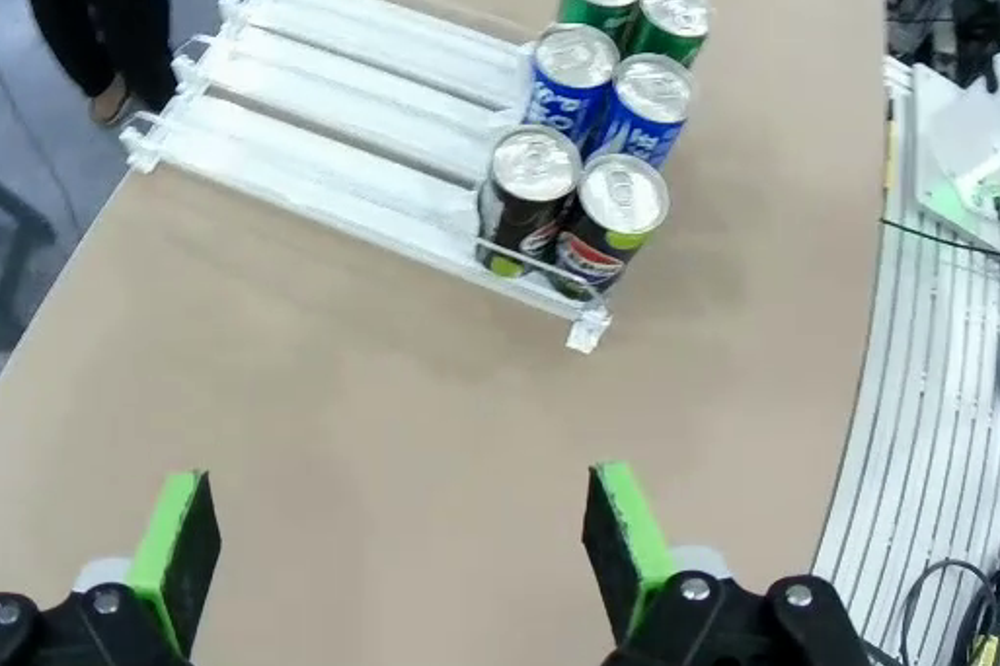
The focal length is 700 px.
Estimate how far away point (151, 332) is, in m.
0.482
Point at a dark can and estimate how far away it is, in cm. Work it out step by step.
Location: (618, 209)
Edges: (570, 214), (642, 244)
Apparent size = √((642 − 570)² + (244 − 214)²) = 78 px
Actual size ≈ 4.5 cm
Distance = focal length × actual size / apparent size = 700 × 4.5 / 78 = 40.4 cm
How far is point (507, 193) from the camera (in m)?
0.390
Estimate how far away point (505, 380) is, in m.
0.472
